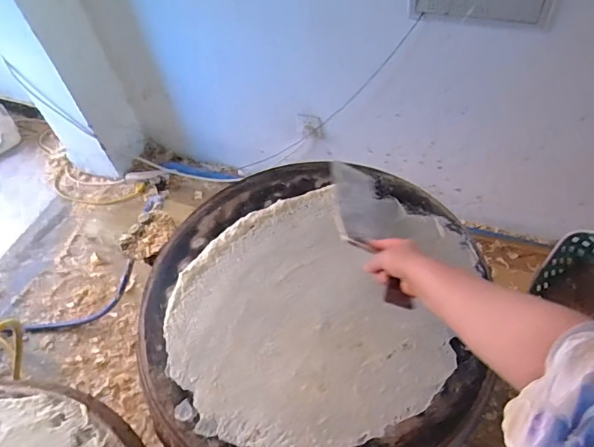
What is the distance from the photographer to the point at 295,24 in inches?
50.10

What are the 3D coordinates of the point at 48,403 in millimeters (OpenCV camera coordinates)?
(-356, 256, 675)

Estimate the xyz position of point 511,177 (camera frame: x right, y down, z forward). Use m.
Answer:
(0.710, -0.153, 1.402)

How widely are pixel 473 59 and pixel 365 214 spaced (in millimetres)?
633

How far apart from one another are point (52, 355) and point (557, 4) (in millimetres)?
1742

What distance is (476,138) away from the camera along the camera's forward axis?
1.287 m

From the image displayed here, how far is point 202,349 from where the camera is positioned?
0.693 meters

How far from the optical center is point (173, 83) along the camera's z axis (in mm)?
1622

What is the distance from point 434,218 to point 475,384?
298mm

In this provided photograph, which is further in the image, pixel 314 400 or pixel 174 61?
pixel 174 61

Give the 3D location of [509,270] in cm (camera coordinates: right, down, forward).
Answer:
(72.7, 15.9, 146.5)

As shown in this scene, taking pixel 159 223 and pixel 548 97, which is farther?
pixel 548 97

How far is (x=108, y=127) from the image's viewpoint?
169.0cm

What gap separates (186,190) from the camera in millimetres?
1839

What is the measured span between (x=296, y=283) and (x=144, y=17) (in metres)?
1.148

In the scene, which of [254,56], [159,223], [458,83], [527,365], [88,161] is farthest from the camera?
[88,161]

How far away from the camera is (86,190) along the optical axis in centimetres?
185.5

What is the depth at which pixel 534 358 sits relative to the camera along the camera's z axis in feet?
1.345

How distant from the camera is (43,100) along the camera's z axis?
5.058 ft

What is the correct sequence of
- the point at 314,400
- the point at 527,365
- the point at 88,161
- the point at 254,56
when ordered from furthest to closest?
the point at 88,161 → the point at 254,56 → the point at 314,400 → the point at 527,365

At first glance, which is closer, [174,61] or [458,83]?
[458,83]

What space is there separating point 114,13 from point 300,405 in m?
1.362

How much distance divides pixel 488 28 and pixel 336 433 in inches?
37.57
